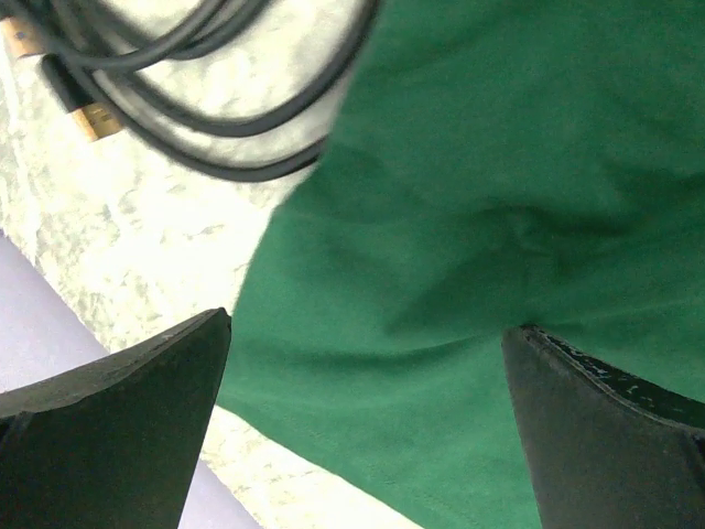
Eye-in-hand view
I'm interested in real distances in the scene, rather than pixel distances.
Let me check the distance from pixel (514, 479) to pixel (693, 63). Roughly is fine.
16 centimetres.
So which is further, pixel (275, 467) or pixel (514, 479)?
Pixel (275, 467).
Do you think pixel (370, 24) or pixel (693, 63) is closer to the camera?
Pixel (693, 63).
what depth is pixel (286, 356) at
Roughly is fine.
20 centimetres.
